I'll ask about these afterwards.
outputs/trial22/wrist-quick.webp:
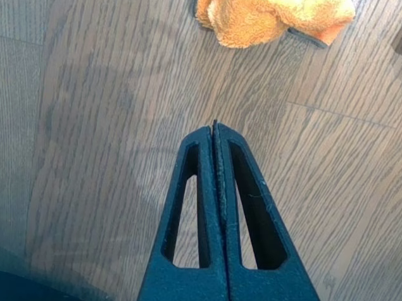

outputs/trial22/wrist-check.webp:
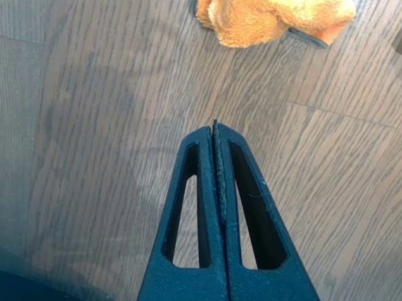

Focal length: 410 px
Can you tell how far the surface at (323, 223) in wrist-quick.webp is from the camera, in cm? 49.8
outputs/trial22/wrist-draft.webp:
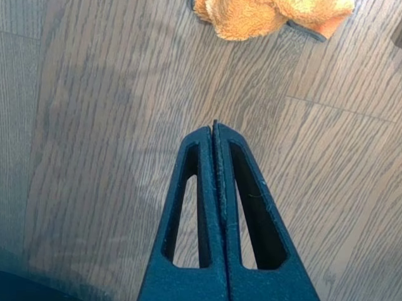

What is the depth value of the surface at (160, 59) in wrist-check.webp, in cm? 41.0
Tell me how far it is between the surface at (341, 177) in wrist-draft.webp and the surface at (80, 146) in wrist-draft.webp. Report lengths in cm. 29.7
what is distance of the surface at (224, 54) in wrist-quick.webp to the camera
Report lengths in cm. 40.8
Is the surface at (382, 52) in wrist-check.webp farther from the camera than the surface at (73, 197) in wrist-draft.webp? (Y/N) N
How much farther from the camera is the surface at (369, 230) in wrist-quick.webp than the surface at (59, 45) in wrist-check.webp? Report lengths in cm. 9.9
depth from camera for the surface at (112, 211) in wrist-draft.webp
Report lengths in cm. 48.9
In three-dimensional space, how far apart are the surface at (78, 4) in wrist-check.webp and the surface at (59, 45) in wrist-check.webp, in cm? 4.6
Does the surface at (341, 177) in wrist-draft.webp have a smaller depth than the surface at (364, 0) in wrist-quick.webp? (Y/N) N
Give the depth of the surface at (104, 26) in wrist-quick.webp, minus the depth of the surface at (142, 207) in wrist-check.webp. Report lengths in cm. -9.1
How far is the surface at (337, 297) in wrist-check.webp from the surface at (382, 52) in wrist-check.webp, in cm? 32.4
